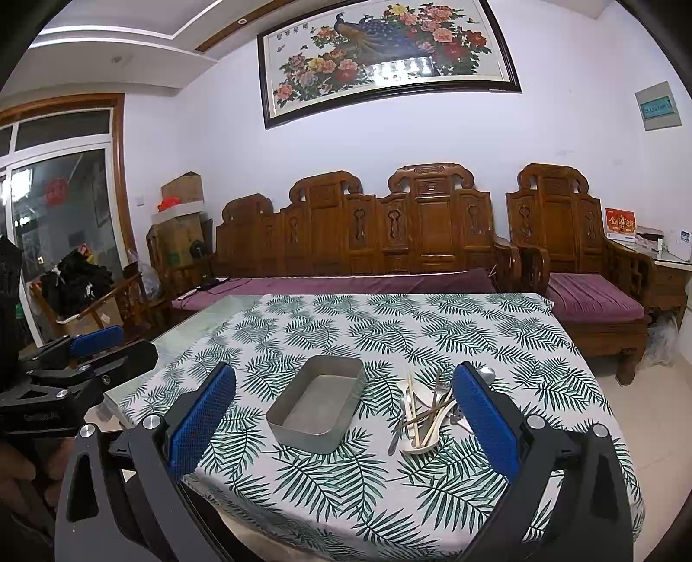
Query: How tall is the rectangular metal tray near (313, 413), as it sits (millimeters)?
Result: 53 millimetres
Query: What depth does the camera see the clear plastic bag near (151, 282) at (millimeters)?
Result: 1712 millimetres
